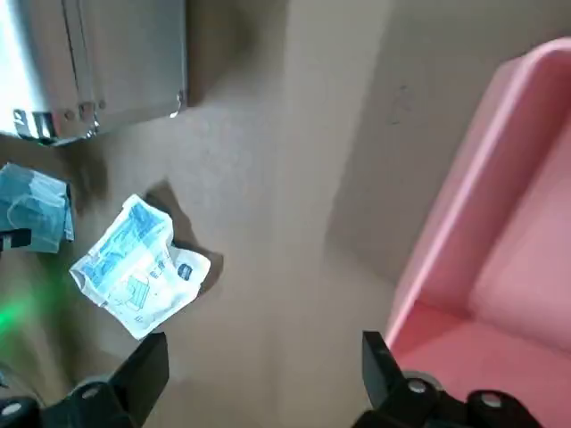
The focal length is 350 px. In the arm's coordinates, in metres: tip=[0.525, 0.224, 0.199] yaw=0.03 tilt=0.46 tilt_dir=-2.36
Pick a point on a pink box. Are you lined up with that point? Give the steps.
Pink box: at (480, 320)
Where the gripper would land: (348, 192)
Offset right in the picture ≈ 0.134 m
Offset up in the picture ≈ -0.114 m
Picture right, in the arm's axes = (cos(yaw), sin(yaw)) = (cos(0.03), sin(0.03)) = (1.000, 0.030)
Picture up, in the arm's axes = (-sin(yaw), cos(yaw)) = (-0.030, 1.000)
Move = offset right · picture right + offset up · picture up = 0.134 · (1.000, 0.030) + (-0.114) · (-0.030, 1.000) = (0.137, -0.110) m
Target = tip + move = (0.525, 0.224) + (0.137, -0.110) = (0.662, 0.114) m
Distance to move = √(0.137² + (-0.110)²) = 0.176 m
Lined up (within 0.02 m)? 0.176 ≥ 0.02, so no
